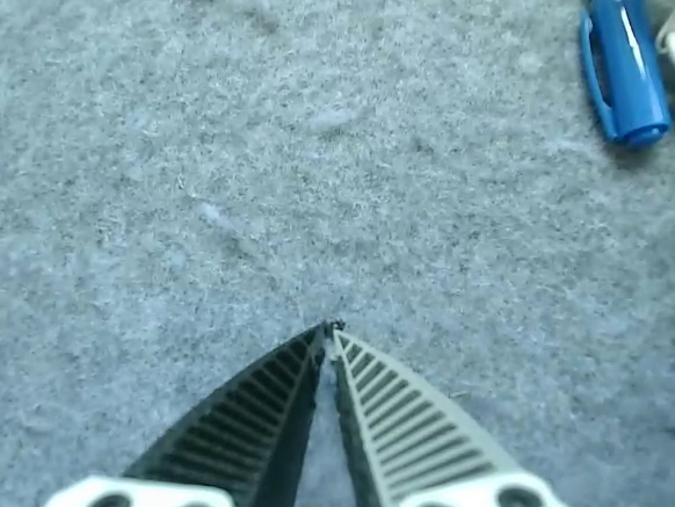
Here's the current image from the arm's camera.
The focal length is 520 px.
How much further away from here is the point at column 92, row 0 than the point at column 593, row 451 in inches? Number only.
1.9
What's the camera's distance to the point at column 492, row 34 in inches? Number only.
5.8
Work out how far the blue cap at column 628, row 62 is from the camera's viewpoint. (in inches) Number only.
5.1
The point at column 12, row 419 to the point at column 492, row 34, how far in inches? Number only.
7.1
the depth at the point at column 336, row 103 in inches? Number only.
6.1
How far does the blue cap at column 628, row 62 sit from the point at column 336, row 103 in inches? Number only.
3.0
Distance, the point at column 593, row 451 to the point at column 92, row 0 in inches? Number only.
7.9
